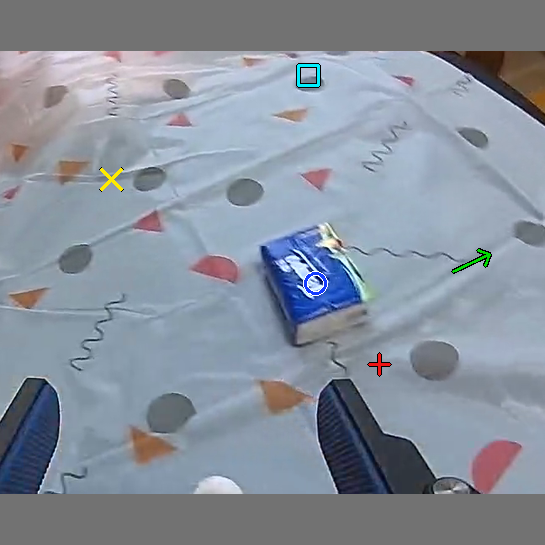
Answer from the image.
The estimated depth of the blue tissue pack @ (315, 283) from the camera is 33 cm.
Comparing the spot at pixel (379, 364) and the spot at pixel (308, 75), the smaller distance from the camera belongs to the spot at pixel (379, 364).
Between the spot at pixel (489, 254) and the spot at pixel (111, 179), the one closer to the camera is the spot at pixel (489, 254).
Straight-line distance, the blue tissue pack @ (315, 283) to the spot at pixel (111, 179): 24 cm.
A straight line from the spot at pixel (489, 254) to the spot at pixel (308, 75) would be 29 cm long.
